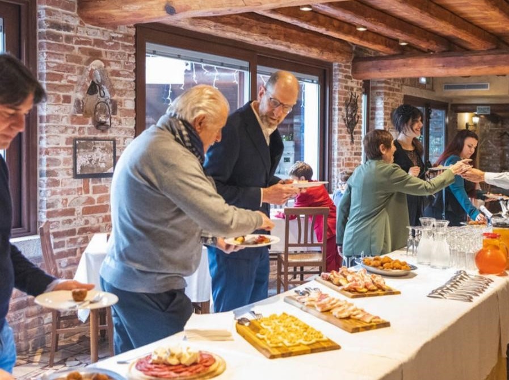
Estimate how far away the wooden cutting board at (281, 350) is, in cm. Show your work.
Edge pixels: (236, 329), (340, 347)
Real size ≈ 32.7 cm
Size in the image = √((340 − 236)² + (347 − 329)²) = 106 px
Focal length ≈ 610 px
Depth = focal length × real size ÷ size in the image = 610 × 32.7 ÷ 106 = 188.2 cm
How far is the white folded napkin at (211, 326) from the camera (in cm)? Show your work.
Edge pixels: (184, 327), (233, 327)
Real size ≈ 16.7 cm
Size in the image = 233 − 184 = 49 px
Depth = focal length × real size ÷ size in the image = 610 × 16.7 ÷ 49 = 207.9 cm
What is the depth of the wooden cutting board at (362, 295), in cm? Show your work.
Edge pixels: (315, 281), (400, 292)
Real size ≈ 36.0 cm
Size in the image = √((400 − 315)² + (292 − 281)²) = 86 px
Depth = focal length × real size ÷ size in the image = 610 × 36.0 ÷ 86 = 255.3 cm
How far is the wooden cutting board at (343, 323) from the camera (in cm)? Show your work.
Edge pixels: (284, 300), (389, 326)
Real size ≈ 38.1 cm
Size in the image = √((389 − 284)² + (326 − 300)²) = 108 px
Depth = focal length × real size ÷ size in the image = 610 × 38.1 ÷ 108 = 215.2 cm
